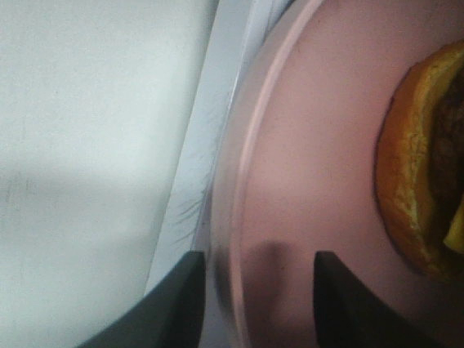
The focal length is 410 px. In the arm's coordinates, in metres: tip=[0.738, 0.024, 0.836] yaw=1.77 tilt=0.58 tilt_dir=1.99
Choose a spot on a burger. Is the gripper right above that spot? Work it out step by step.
Burger: pixel (451, 165)
Where the gripper would land: (208, 239)
Error right in the image ≈ 0.082 m
Error up in the image ≈ 0.026 m
Image right, in the arm's axes = (cos(yaw), sin(yaw)) = (cos(1.77), sin(1.77)) = (-0.198, 0.980)
Image up, in the arm's axes = (-sin(yaw), cos(yaw)) = (-0.980, -0.198)
Move = error right · image right + error up · image up = 0.082 · (-0.198, 0.980) + 0.026 · (-0.980, -0.198) = (-0.042, 0.075) m
Target = tip + move = (0.738, 0.024) + (-0.042, 0.075) = (0.696, 0.099) m
Distance to move = √((-0.042)² + 0.075²) = 0.086 m
Lined up (within 0.02 m)? 0.086 ≥ 0.02, so no
